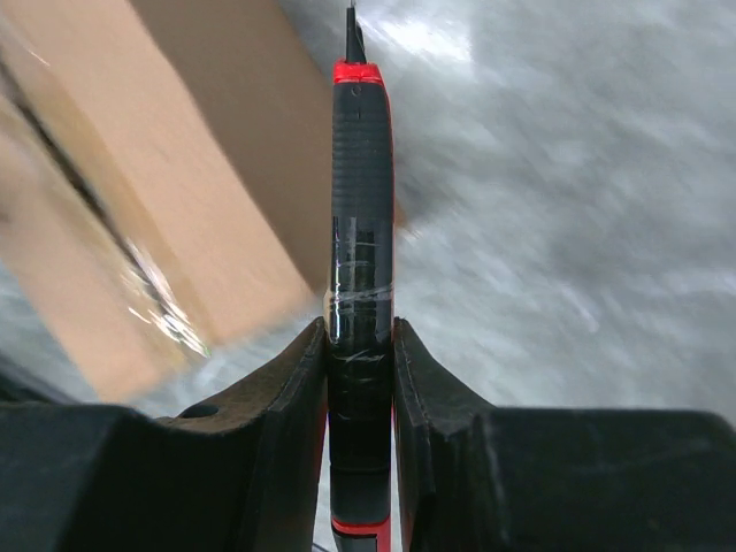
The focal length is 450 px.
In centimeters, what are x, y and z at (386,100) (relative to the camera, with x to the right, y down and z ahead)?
(0.3, -4.7, 12.3)

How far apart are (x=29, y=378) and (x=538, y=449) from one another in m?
0.602

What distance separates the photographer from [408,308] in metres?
0.267

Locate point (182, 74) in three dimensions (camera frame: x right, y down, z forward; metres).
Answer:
(-0.066, -0.068, 0.152)

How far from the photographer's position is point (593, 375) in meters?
0.237

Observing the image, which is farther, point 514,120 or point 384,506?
point 514,120

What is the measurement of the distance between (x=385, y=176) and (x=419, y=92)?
0.122 metres

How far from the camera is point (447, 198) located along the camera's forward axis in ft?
0.770

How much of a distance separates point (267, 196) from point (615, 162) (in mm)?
152

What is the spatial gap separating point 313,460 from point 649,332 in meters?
0.188

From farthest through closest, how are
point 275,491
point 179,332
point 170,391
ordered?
point 170,391
point 179,332
point 275,491

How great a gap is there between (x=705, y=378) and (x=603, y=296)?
62 mm

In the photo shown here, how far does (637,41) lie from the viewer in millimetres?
182

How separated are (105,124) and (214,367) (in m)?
0.225

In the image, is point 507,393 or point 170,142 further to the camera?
point 507,393

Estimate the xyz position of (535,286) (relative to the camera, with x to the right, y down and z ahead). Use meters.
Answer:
(0.082, 0.007, 0.233)

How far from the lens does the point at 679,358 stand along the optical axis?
217mm

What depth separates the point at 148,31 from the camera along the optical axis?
0.149m

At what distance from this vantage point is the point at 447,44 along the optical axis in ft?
0.689

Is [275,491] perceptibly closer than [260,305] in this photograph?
Yes

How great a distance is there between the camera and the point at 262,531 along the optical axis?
0.215 ft

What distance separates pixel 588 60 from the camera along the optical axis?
191 millimetres

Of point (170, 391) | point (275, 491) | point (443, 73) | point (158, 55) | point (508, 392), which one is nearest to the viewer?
point (275, 491)
